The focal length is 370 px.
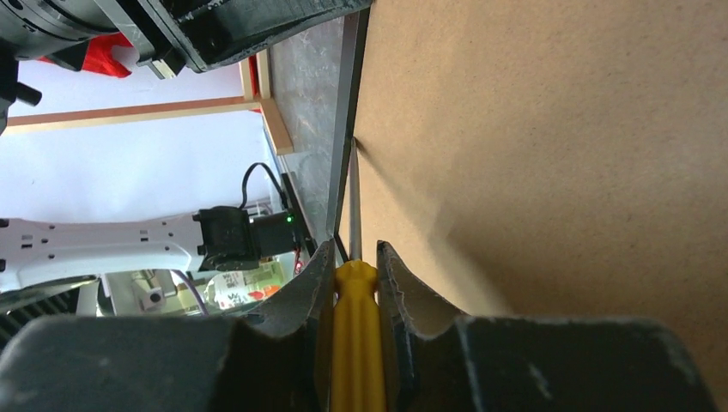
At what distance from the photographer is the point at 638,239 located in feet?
0.234

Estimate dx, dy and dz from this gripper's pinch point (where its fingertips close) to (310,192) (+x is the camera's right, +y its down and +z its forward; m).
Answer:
(-0.063, -0.035, 0.314)

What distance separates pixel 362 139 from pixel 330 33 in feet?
0.354

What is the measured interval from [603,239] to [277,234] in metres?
0.487

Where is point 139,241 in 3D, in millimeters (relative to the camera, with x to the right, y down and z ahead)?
(-262, 41, 435)

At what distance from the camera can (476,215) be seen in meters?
0.120

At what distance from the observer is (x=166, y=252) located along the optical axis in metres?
0.447

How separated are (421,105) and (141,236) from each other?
16.45 inches

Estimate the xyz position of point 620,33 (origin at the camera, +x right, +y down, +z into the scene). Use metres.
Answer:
(0.047, -0.032, 0.067)

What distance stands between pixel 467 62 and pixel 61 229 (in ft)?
1.518

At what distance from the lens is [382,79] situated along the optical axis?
171 mm

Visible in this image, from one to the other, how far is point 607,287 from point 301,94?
0.366m

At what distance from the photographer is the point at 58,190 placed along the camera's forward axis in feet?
2.337

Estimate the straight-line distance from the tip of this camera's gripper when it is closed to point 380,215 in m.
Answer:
0.062

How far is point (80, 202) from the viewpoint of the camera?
749 mm

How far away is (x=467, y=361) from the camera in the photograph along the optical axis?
0.033 m

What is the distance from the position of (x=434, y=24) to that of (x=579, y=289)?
9.2 centimetres

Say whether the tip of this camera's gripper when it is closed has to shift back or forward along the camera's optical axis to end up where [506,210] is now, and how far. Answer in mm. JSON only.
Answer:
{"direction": "back", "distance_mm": 44}

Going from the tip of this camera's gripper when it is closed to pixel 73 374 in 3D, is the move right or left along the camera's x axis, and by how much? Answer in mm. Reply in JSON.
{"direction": "left", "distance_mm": 22}

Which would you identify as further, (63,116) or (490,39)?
(63,116)

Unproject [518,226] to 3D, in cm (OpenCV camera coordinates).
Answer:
(4.3, 0.5, 10.2)

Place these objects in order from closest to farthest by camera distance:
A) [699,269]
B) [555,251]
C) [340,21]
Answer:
[699,269] < [555,251] < [340,21]

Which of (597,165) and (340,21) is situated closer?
(597,165)

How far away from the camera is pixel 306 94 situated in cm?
38.1

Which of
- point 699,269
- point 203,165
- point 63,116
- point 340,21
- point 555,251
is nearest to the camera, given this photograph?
point 699,269

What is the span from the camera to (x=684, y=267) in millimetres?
65
